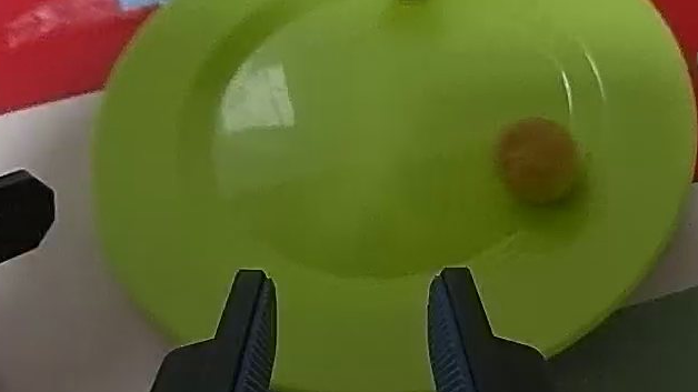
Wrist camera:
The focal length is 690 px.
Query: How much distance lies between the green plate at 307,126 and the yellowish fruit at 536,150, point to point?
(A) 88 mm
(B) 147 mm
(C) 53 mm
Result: (A)
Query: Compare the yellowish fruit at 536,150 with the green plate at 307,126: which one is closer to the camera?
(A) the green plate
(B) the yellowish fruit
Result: (B)
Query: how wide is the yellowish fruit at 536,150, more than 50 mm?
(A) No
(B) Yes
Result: (A)
